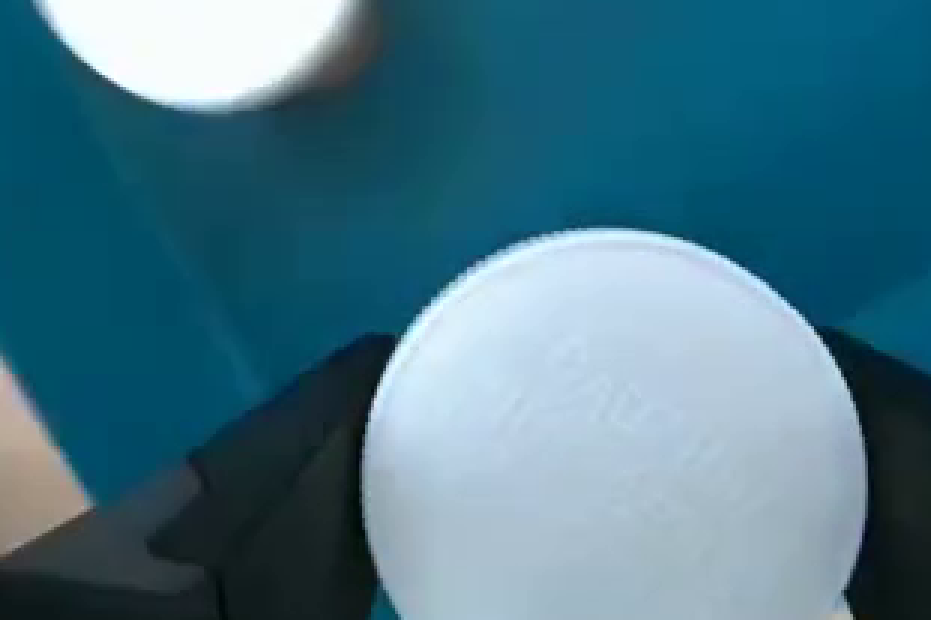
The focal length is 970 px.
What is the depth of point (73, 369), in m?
0.150
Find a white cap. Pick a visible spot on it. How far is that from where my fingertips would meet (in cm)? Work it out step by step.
Where the fingertips would meet: at (590, 374), depth: about 11.0 cm
White cap: at (615, 435), depth: about 8.5 cm
Forward = object depth - fingertip depth = 8.5 - 11.0 = -2.5 cm
Right of the fingertips: about 0.0 cm
Down from the fingertips: about 0.1 cm
Straight-line distance = sqrt(forward^2 + right^2 + down^2) = sqrt((-2.5)^2 + 0.0^2 + 0.1^2) = 2.5 cm
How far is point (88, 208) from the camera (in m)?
0.180
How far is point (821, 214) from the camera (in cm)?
21.5
